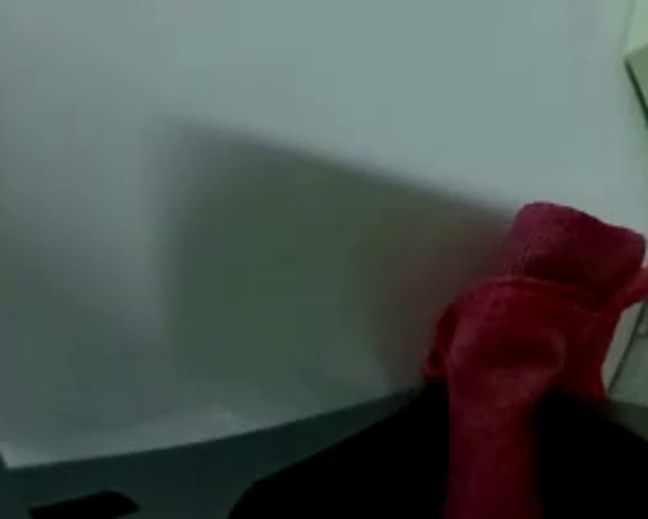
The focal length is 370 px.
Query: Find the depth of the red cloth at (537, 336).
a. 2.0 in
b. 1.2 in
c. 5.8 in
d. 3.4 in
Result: d.
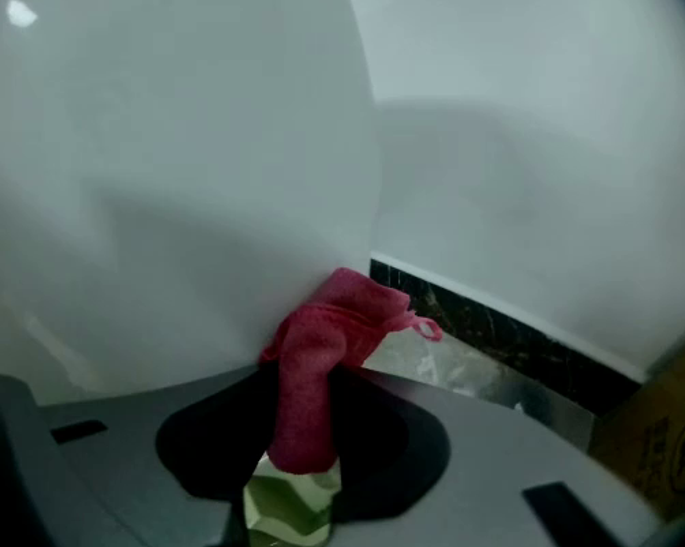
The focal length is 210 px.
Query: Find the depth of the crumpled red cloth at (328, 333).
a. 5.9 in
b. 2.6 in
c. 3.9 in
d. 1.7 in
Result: c.
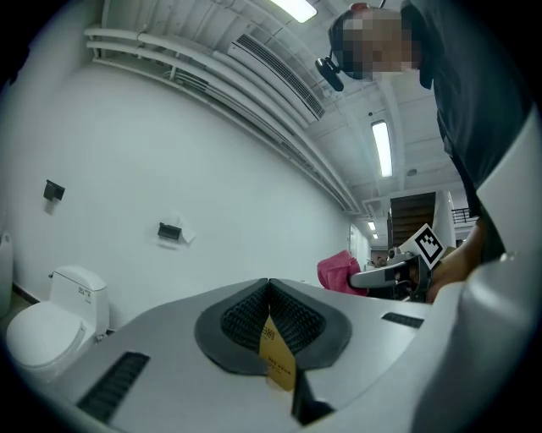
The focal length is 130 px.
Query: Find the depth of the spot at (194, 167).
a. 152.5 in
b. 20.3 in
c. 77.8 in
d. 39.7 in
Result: d.
